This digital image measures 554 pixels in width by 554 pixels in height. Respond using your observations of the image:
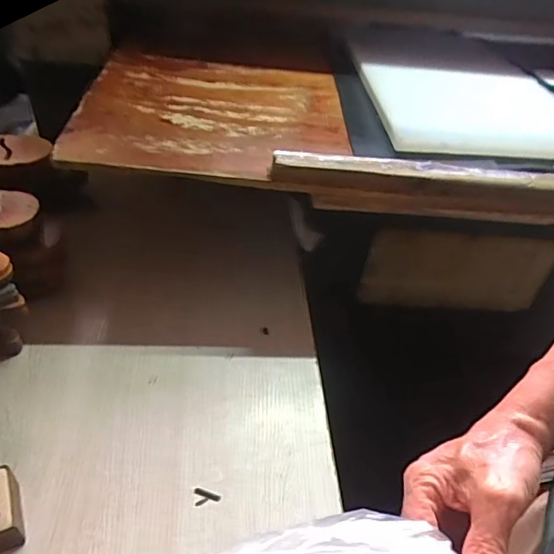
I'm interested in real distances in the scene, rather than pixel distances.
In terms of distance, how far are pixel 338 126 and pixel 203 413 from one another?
0.446 metres

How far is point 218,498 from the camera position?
1.663 feet

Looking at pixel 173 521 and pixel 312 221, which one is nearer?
pixel 173 521

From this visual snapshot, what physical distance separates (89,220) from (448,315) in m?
0.946

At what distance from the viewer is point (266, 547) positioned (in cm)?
27.6

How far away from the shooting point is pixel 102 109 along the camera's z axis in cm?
71.3

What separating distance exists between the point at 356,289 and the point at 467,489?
0.939 metres

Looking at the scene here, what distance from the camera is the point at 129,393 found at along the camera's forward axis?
592 mm

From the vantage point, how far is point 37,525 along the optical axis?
475 millimetres

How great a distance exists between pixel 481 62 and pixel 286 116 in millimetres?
644

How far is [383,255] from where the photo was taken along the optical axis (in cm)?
116.7

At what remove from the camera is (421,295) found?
1.288m

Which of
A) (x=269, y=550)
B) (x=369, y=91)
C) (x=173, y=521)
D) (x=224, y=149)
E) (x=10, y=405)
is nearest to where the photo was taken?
(x=269, y=550)

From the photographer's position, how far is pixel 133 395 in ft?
1.932

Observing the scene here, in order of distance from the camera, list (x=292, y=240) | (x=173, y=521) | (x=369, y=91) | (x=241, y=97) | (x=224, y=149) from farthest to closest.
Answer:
(x=292, y=240), (x=369, y=91), (x=241, y=97), (x=224, y=149), (x=173, y=521)

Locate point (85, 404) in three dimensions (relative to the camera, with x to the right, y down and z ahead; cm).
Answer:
(-22.3, 15.0, 57.9)

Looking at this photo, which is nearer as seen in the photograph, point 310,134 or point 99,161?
point 99,161

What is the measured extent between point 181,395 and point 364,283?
2.401ft

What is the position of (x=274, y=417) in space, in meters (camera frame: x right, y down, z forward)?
(-0.003, 0.164, 0.580)

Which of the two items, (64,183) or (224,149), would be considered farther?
(64,183)

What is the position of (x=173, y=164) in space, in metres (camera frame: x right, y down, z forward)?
(-0.128, -0.140, 0.616)

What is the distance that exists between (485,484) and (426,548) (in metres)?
0.056

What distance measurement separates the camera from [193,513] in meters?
0.492
